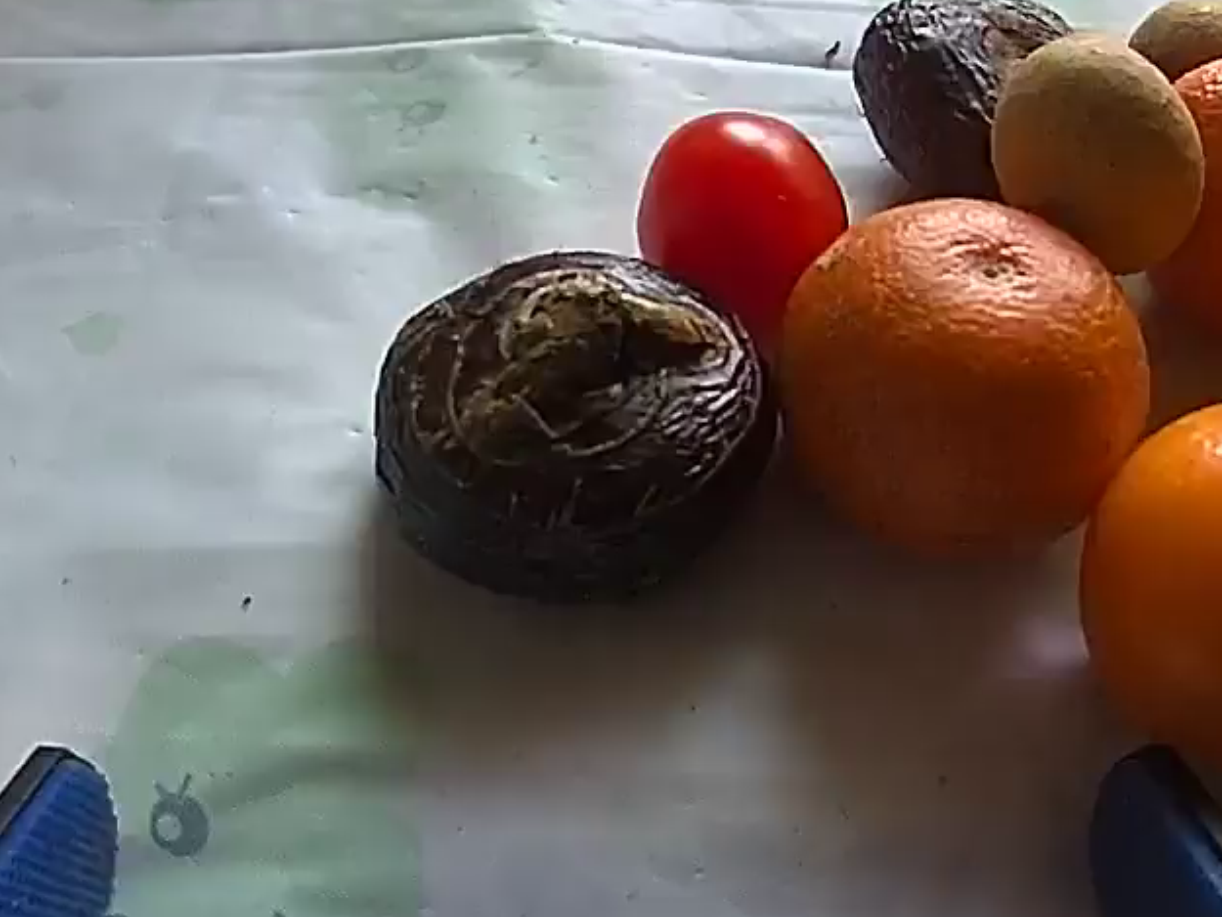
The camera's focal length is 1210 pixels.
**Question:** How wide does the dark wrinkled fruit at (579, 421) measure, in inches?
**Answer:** 1.6

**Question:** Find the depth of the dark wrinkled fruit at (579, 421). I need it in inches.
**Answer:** 4.5

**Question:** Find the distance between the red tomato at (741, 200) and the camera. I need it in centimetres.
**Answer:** 13.3

